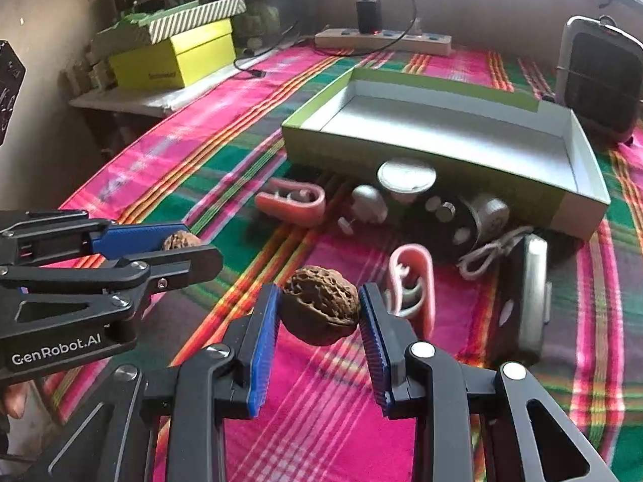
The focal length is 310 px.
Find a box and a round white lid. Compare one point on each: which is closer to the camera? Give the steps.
Box: pixel (182, 59), depth ≈ 44.4 cm
Round white lid: pixel (400, 175), depth ≈ 17.5 cm
Compare the depths: 17.5 < 44.4
Answer: round white lid
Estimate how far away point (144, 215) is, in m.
0.229
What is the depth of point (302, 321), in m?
0.103
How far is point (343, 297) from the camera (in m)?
0.103
